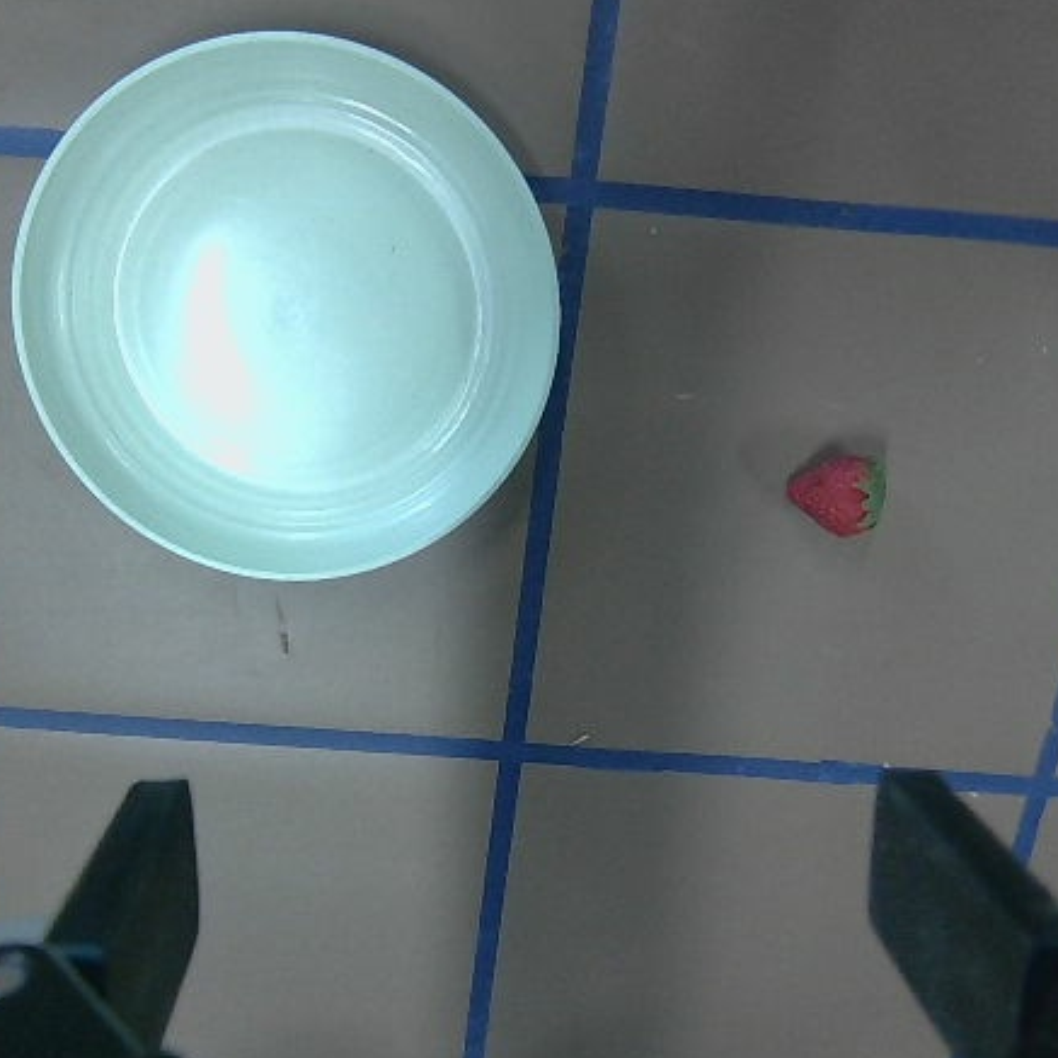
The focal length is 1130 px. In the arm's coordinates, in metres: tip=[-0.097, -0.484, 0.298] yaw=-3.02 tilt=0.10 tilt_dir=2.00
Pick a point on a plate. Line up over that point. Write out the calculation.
Plate: at (289, 299)
Where the gripper would land: (471, 398)
Error right in the picture ≈ -0.069 m
Error up in the picture ≈ 0.040 m
Picture right, in the arm's axes = (cos(yaw), sin(yaw)) = (cos(-3.02), sin(-3.02)) = (-0.993, -0.121)
Picture up, in the arm's axes = (-sin(yaw), cos(yaw)) = (0.121, -0.993)
Move = error right · picture right + error up · picture up = -0.069 · (-0.993, -0.121) + 0.040 · (0.121, -0.993) = (0.073, -0.031) m
Goal = tip + move = (-0.097, -0.484) + (0.073, -0.031) = (-0.024, -0.515) m
Length of the move = √(0.073² + (-0.031)²) = 0.079 m
Already lined up (within 0.02 m)? 0.079 ≥ 0.02, so no
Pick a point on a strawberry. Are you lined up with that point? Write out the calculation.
Strawberry: at (843, 490)
Where the gripper would land: (471, 398)
Error right in the picture ≈ 0.142 m
Error up in the picture ≈ -0.036 m
Picture right, in the arm's axes = (cos(yaw), sin(yaw)) = (cos(-3.02), sin(-3.02)) = (-0.993, -0.121)
Picture up, in the arm's axes = (-sin(yaw), cos(yaw)) = (0.121, -0.993)
Move = error right · picture right + error up · picture up = 0.142 · (-0.993, -0.121) + (-0.036) · (0.121, -0.993) = (-0.145, 0.019) m
Goal = tip + move = (-0.097, -0.484) + (-0.145, 0.019) = (-0.242, -0.465) m
Length of the move = √((-0.145)² + 0.019²) = 0.146 m
Lined up (within 0.02 m)? 0.146 ≥ 0.02, so no
